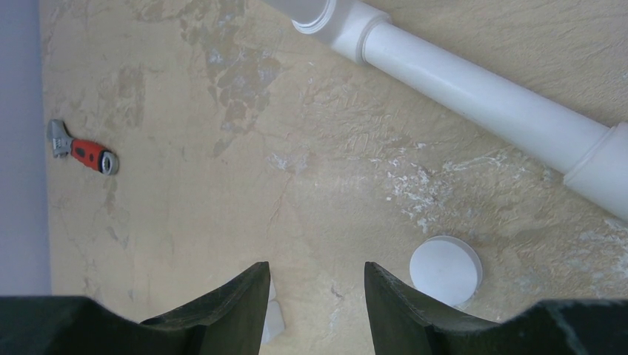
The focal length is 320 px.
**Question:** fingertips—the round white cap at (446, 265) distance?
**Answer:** ~8.6 centimetres.

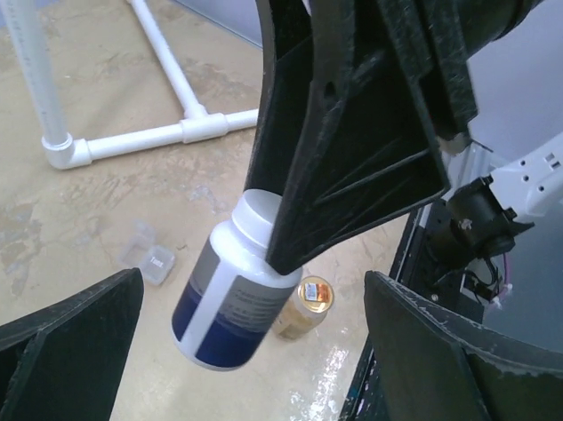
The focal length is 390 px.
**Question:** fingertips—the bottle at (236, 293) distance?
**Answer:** ~3.1 centimetres.

